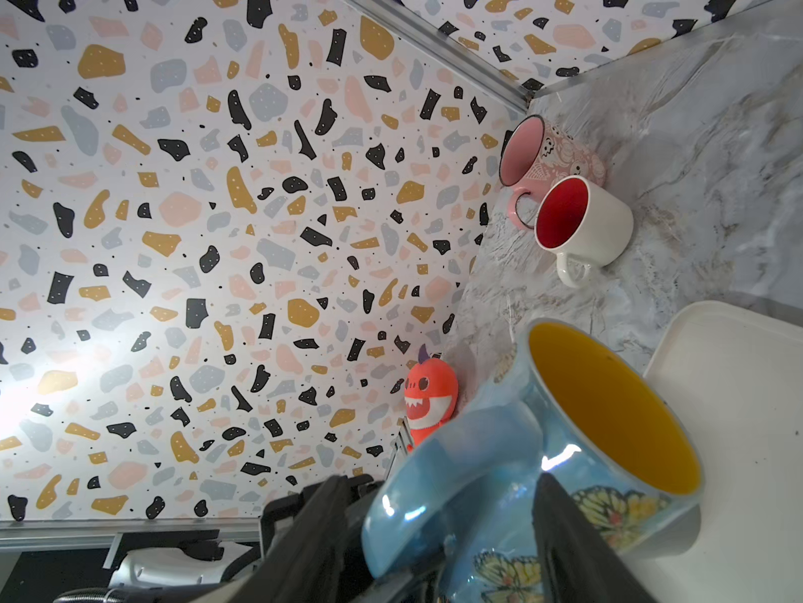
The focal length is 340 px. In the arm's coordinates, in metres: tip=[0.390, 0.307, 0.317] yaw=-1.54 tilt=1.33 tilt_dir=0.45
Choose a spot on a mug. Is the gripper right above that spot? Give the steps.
Mug: at (616, 511)
Going straight down, the gripper lands at: (459, 494)
Offset right in the picture: about 0.011 m
Offset up in the picture: about -0.001 m
Picture right, in the arm's axes = (cos(yaw), sin(yaw)) = (cos(-1.54), sin(-1.54)) = (0.031, -1.000)
Picture up, in the arm's axes = (-sin(yaw), cos(yaw)) = (1.000, 0.031)
Move = offset right * picture right + offset up * picture up = 0.011 * (0.031, -1.000) + (-0.001) * (1.000, 0.031) = (-0.001, -0.011) m
Target = tip + move = (0.390, 0.307) + (-0.001, -0.011) = (0.389, 0.296) m
Length of the move = sqrt((-0.001)^2 + (-0.011)^2) = 0.011 m
Lined up (within 0.02 m)? 0.011 < 0.02, so yes
